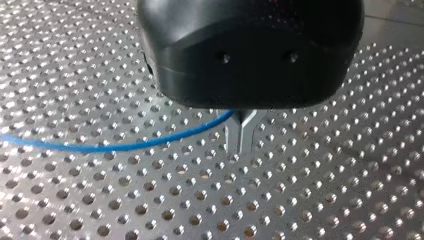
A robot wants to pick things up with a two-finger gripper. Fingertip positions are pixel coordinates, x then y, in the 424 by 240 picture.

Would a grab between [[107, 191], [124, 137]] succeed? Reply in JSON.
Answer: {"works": true}

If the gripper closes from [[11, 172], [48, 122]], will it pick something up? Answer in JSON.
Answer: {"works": false, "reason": "off_balance"}

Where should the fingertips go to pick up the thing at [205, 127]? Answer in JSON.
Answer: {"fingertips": [[110, 185], [139, 140]]}

